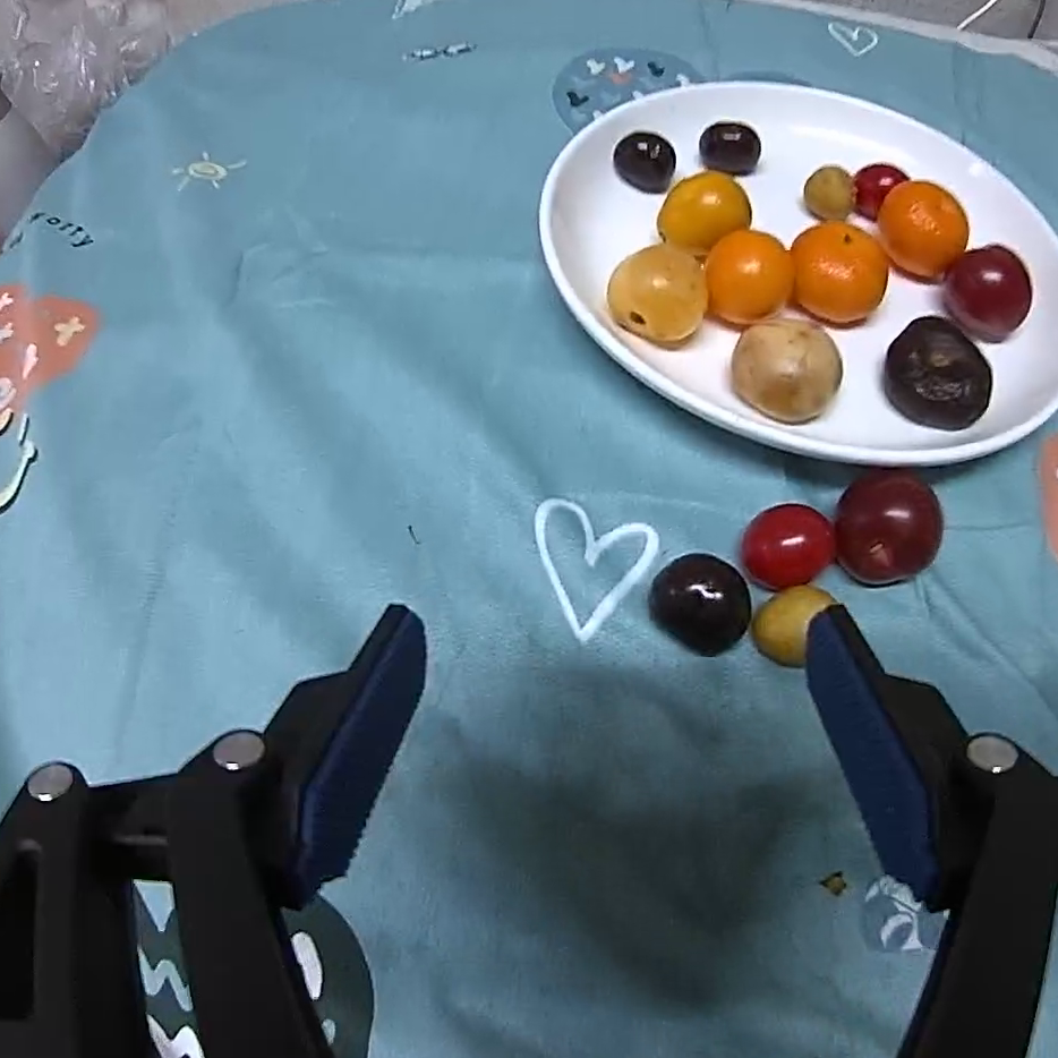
Q: the small red tomato how wide
Options: 0.4 inches | 0.7 inches | 0.2 inches | 1.2 inches
A: 1.2 inches
Q: the dark plum at (x=701, y=603) how wide
Options: 4.1 inches | 2.3 inches | 1.3 inches
A: 1.3 inches
Q: Work out how far the small yellow fruit at (x=784, y=621) is from the red plum at (x=888, y=526).
Options: 0.5 inches | 3.4 inches | 1.8 inches | 1.0 inches
A: 1.8 inches
Q: Depth check: which is nearer the camera, the white oval plate or the small yellow fruit?
Options: the small yellow fruit | the white oval plate
A: the small yellow fruit
Q: Which is closest to the camera between the teal patterned cloth and the dark plum at (x=701, y=603)?
Options: the dark plum | the teal patterned cloth
A: the dark plum
